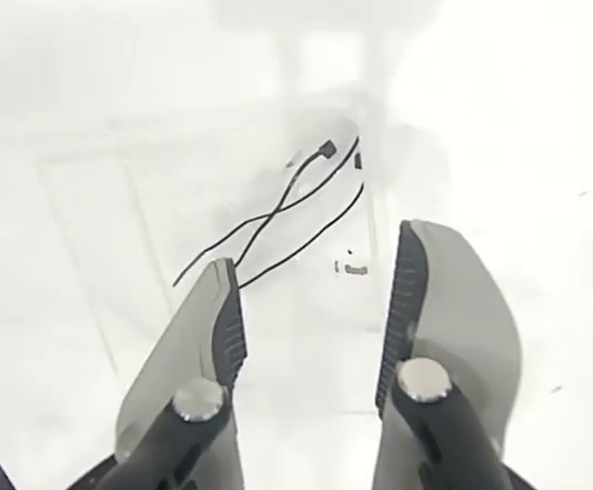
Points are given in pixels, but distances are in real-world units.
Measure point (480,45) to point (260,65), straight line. 6.4 cm.
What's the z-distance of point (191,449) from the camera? 7.9 cm.
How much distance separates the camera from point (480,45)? 15.2 cm.
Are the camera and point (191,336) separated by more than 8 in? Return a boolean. False
